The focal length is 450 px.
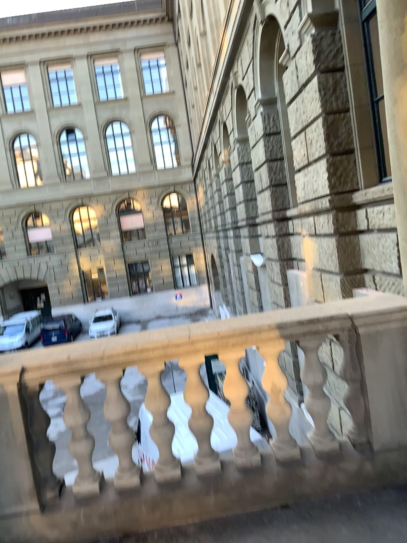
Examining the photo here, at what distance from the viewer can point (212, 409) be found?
8.34 ft

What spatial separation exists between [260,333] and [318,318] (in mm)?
319

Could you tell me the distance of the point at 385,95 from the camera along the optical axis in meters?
2.51

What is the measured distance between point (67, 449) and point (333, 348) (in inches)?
63.1

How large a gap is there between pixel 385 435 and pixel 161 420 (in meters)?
1.24

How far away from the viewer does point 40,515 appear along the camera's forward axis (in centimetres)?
240

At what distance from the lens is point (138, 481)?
2.52 metres

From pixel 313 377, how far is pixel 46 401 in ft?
4.87

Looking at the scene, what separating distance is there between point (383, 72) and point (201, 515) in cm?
261

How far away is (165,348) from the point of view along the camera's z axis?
7.84 ft

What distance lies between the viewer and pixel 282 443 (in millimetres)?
2547

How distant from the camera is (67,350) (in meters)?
2.46

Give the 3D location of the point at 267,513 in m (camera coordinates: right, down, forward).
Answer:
(0.34, 1.31, 2.38)

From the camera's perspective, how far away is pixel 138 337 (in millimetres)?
2406

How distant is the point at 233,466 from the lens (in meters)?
2.49

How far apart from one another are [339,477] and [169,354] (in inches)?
45.6

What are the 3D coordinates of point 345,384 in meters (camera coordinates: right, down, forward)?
(0.82, 0.68, 2.58)

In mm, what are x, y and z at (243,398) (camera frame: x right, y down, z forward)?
(229, 740, 2510)
